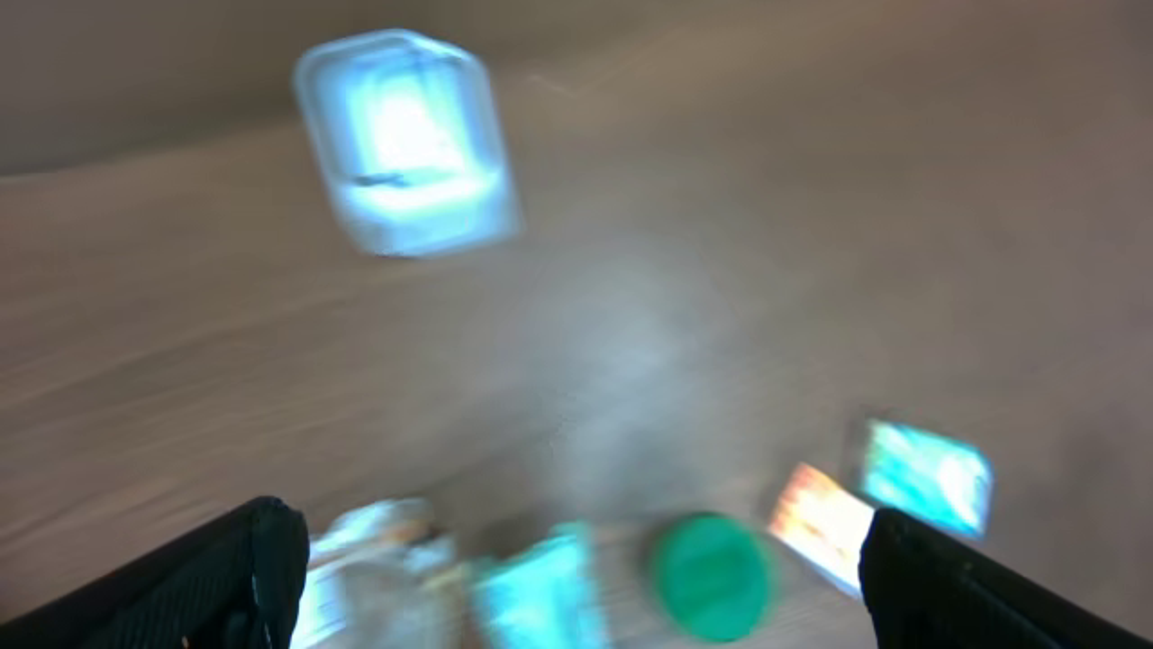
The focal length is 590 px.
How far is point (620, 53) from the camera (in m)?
0.491
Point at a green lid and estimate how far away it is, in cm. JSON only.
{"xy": [714, 570], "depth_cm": 31.5}
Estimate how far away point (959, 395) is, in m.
0.428
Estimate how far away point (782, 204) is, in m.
0.461
